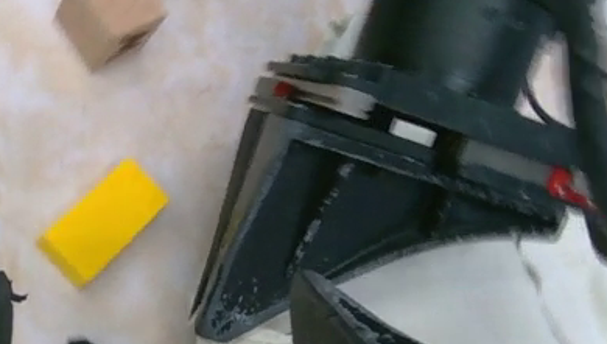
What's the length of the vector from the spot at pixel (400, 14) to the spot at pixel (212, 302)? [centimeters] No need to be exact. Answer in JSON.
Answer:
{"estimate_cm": 11}
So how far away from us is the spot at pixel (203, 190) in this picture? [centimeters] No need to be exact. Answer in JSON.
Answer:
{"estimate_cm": 29}
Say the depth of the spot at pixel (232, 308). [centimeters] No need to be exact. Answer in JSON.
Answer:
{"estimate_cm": 23}
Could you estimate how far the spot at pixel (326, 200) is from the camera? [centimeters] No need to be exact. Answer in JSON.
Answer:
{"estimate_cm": 22}
